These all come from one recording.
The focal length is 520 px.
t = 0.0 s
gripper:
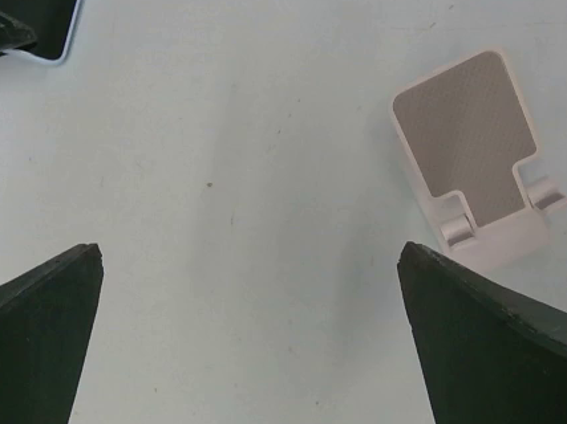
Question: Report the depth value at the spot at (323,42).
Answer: 421 millimeters

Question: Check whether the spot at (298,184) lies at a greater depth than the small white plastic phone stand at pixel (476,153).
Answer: yes

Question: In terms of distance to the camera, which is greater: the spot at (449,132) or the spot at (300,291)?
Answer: the spot at (300,291)

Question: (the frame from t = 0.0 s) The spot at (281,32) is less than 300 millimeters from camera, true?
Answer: no

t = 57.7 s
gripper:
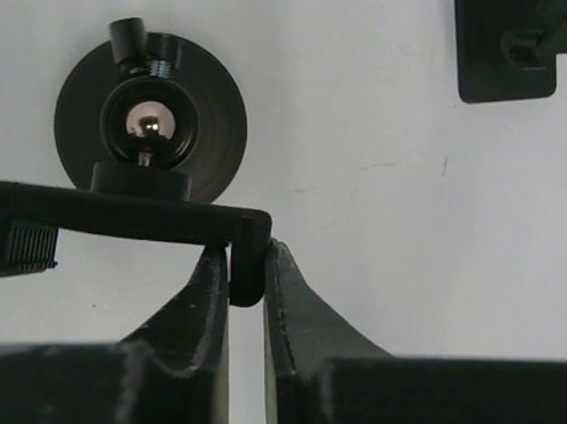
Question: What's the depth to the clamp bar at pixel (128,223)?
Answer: 133 millimeters

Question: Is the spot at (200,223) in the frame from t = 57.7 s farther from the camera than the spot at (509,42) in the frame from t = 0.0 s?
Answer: no

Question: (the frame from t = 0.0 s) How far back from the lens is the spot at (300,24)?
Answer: 430 millimeters

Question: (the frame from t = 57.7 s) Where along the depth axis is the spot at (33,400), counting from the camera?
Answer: 32 millimeters

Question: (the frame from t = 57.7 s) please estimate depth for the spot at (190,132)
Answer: 154 millimeters

